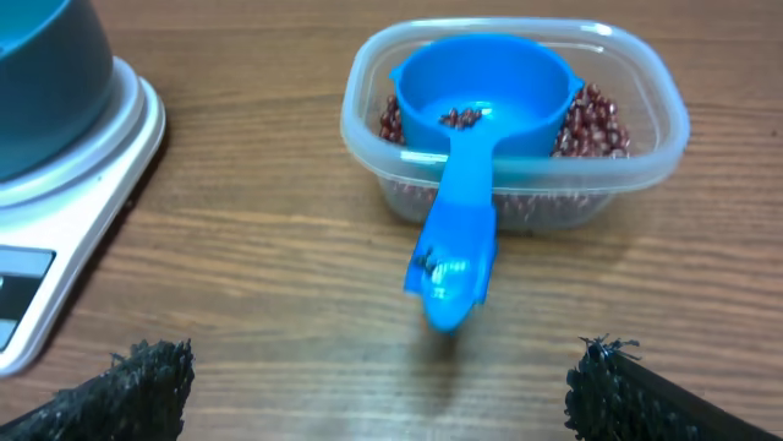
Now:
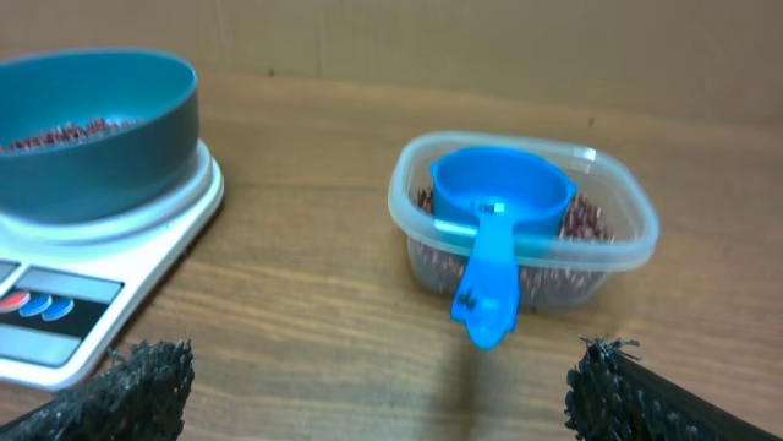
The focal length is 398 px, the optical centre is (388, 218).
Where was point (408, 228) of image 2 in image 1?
[365, 161]
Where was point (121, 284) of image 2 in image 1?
[53, 254]
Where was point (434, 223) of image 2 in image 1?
[397, 152]
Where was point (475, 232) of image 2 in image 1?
[445, 160]
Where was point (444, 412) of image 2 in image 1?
[423, 363]
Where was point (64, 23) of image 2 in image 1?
out of view
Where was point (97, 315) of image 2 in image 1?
[30, 292]
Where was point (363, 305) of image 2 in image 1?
[332, 245]
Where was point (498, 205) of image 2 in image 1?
[486, 107]
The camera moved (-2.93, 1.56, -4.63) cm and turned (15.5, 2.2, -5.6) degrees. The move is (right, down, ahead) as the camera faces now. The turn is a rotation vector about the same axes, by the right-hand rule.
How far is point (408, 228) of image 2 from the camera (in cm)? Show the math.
Same point in image 1: (365, 161)
Lens distortion: small
Without the rotation = (365, 161) rotated by (-15.5, -2.2, 5.6) degrees = (350, 266)
Disparity in x = 350 - 408 = -58 px
Pixels from centre = 350 - 388 = -38 px
Depth = (focal length * move right - pixels from centre * move ahead) / disparity = (398 * (-2.93) - (-38) * (-4.63)) / (-58) = (-1166.14 - 175.94) / (-58) = -1342.08 / (-58) = 23.1 cm
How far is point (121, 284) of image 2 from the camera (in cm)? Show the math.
Same point in image 1: (53, 254)
Lens distortion: small
Without the rotation = (53, 254) rotated by (-15.5, -2.2, 5.6) degrees = (-1, 333)
Disparity in x = -1 - 121 = -122 px
Pixels from centre = -1 - 388 = -389 px
Depth = (focal length * move right - pixels from centre * move ahead) / disparity = (398 * (-2.93) - (-389) * (-4.63)) / (-122) = (-1166.14 - 1801.07) / (-122) = -2967.21 / (-122) = 24.3 cm
